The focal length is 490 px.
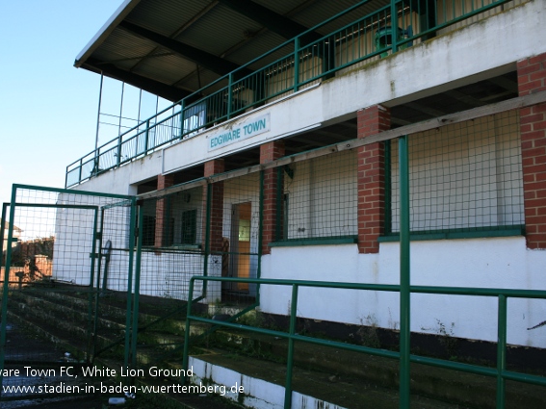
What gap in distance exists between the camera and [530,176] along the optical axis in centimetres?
522

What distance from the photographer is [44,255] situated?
345 inches

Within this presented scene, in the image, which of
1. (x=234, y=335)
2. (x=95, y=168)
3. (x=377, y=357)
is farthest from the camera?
(x=95, y=168)

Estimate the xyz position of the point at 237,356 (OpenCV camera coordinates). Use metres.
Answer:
(-0.43, 1.84, 5.92)

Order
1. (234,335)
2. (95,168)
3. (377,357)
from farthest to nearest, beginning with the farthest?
(95,168), (234,335), (377,357)

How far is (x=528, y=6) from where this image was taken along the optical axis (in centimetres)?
552

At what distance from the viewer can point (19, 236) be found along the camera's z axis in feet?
20.9

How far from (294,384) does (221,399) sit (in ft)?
3.28

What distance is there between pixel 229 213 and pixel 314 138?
3623 mm

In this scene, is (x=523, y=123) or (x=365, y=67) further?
(x=365, y=67)

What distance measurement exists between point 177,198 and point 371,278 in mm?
4057

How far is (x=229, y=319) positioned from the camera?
7.32 meters

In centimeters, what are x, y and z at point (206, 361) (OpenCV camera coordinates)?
(-77, 182, 565)

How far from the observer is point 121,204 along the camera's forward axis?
6745 mm

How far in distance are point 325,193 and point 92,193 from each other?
4411 millimetres

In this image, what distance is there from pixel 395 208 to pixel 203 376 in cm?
365

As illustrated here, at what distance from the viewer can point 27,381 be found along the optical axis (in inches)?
250

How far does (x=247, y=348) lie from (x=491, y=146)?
447 cm

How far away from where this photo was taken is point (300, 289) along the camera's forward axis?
7.45 metres

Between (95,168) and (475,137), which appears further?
(95,168)

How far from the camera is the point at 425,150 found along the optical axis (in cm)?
776

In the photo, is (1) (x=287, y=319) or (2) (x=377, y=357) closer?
(2) (x=377, y=357)

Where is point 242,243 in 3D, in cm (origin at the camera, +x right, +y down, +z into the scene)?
(-76, 97, 1200)
